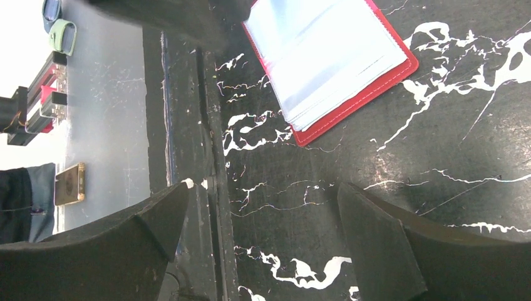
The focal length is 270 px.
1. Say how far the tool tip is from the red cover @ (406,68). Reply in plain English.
From the fingertips, the distance to the red cover @ (406,68) comes to 12 centimetres.
